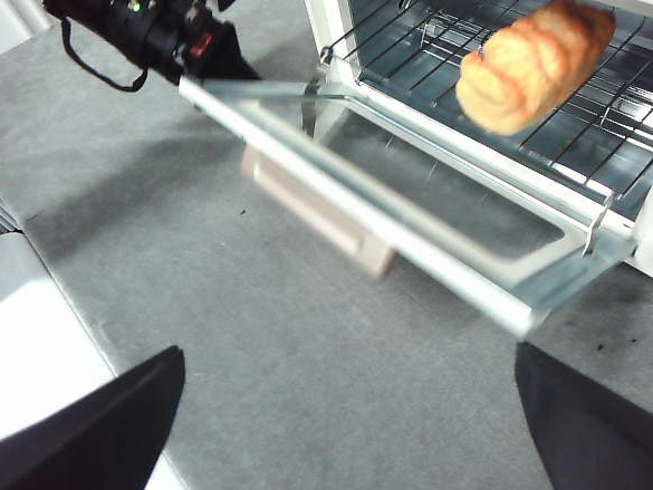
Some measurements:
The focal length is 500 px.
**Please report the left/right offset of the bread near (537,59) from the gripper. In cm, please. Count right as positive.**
11.4

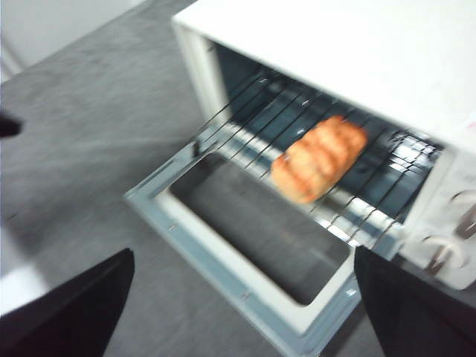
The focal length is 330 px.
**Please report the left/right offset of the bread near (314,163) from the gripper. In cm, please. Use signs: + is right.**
6.7

